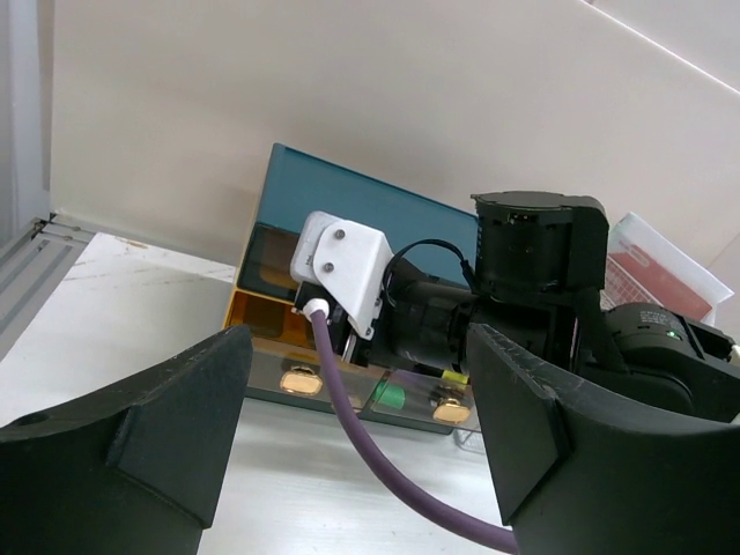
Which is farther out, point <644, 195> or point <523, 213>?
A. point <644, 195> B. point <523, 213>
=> A. point <644, 195>
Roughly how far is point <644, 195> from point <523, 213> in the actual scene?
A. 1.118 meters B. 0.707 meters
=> B. 0.707 meters
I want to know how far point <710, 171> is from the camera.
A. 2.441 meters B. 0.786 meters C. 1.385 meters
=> B. 0.786 meters
